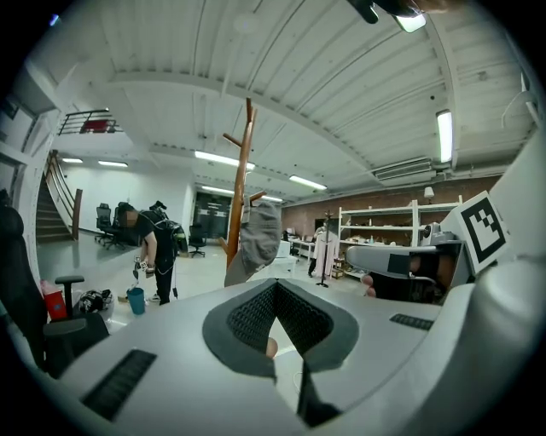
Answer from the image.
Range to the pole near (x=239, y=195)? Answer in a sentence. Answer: Along the camera's viewing axis, the pole near (x=239, y=195) is 1.3 feet out.
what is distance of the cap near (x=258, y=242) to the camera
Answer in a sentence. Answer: Along the camera's viewing axis, the cap near (x=258, y=242) is 1.0 feet out.
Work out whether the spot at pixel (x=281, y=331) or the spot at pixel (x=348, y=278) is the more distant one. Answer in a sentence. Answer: Looking at the spot at pixel (x=281, y=331) and the spot at pixel (x=348, y=278), the one further back is the spot at pixel (x=348, y=278).
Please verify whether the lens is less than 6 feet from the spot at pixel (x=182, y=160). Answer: No.
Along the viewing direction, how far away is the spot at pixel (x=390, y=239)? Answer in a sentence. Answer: From the viewpoint of this photo, the spot at pixel (x=390, y=239) is 8.1 feet away.
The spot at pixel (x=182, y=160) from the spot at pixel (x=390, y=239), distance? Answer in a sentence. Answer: The spot at pixel (x=390, y=239) lies at a distance from the spot at pixel (x=182, y=160) of about 18.9 feet.
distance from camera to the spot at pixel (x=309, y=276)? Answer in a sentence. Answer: In camera coordinates, the spot at pixel (x=309, y=276) has a depth of 9.9 feet.
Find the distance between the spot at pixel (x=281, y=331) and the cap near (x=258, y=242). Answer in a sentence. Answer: Between the spot at pixel (x=281, y=331) and the cap near (x=258, y=242), the distance is 5.2 feet.
